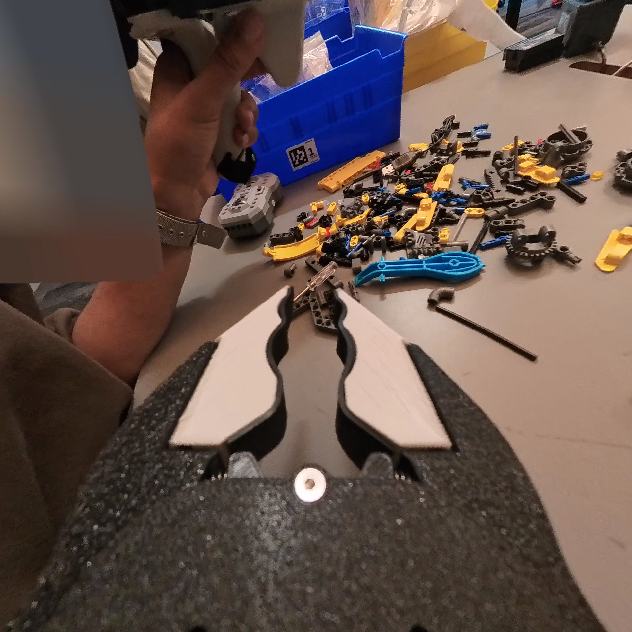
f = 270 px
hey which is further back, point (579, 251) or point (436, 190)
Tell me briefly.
Point (436, 190) is further away.

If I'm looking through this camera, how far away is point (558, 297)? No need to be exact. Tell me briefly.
17 cm, roughly.

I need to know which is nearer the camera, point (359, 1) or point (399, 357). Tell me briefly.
It looks like point (399, 357) is nearer.

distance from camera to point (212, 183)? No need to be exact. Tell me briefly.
It's roughly 23 cm from the lens.

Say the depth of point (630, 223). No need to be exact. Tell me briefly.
Around 19 cm.

